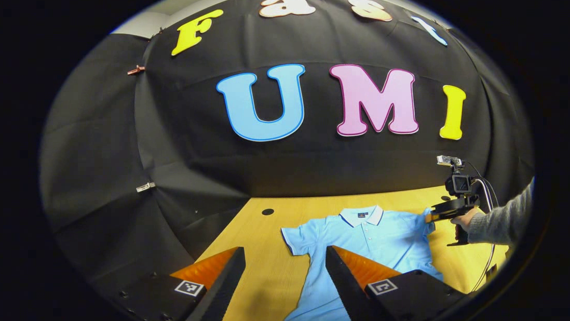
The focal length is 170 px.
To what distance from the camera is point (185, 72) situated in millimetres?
554

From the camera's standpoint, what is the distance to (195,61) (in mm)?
536

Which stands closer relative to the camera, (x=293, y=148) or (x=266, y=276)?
(x=266, y=276)

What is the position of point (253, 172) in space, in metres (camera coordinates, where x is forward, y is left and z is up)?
(0.733, 0.143, -0.061)

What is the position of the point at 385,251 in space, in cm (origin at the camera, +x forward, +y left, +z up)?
(34.2, -29.0, -28.5)

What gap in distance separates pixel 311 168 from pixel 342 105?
314 mm

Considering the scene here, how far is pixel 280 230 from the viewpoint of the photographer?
1.823 ft

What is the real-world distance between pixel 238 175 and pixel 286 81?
50.6cm

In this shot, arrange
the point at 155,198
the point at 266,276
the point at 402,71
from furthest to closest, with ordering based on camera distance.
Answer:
the point at 155,198 → the point at 402,71 → the point at 266,276

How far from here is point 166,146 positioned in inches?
24.60

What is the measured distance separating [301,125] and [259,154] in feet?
0.72

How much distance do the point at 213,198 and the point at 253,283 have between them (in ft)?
1.76

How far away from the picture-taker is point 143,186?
19.48 inches

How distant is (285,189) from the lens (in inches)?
29.95

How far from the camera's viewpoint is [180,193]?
0.64 m

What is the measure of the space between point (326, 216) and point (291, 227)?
147 mm

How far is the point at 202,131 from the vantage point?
2.144 ft

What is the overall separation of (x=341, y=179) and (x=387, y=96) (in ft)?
1.45

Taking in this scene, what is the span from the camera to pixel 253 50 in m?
0.52

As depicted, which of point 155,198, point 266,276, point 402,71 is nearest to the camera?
point 266,276

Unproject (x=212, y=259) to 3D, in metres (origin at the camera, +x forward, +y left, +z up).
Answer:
(0.104, 0.060, -0.091)

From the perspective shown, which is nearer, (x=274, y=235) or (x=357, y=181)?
(x=274, y=235)

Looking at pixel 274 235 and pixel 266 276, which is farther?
pixel 274 235
